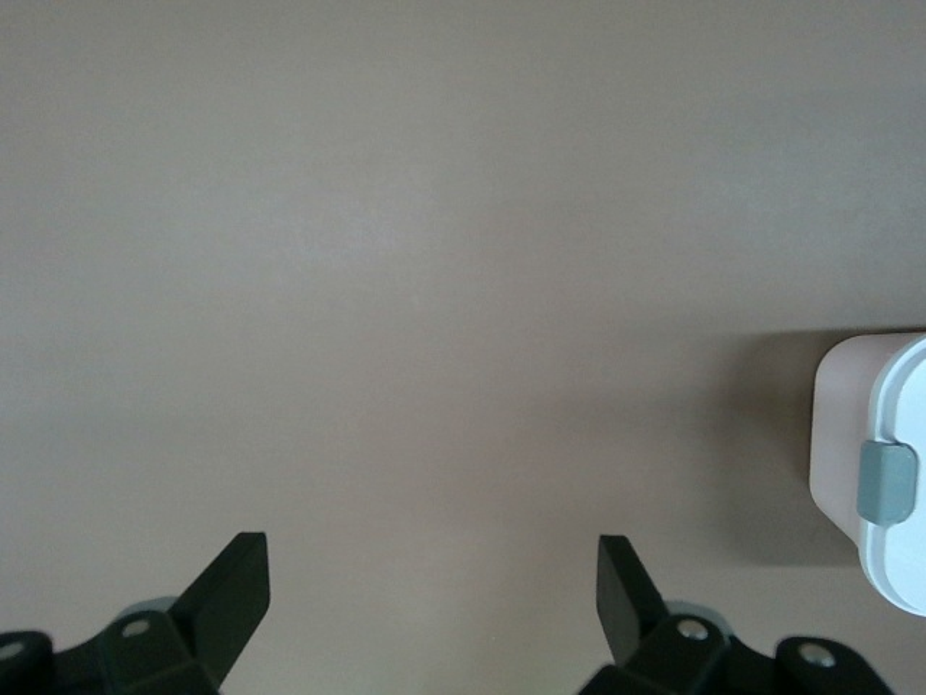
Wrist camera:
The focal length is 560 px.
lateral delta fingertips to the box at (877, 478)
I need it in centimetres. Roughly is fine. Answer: 32 cm to the right
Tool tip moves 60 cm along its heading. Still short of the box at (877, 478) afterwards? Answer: nope
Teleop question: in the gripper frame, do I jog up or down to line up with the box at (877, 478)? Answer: down
